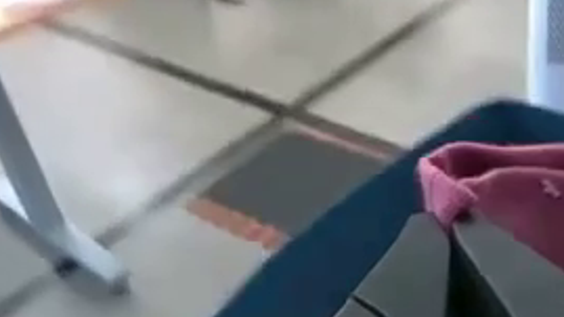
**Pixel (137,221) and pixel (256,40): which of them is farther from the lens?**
pixel (256,40)

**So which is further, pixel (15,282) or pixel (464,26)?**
pixel (464,26)

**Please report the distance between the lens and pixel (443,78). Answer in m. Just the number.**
2.5

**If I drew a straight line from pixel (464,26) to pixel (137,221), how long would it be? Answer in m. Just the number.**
1.6

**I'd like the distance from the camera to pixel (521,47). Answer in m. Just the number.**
2.6

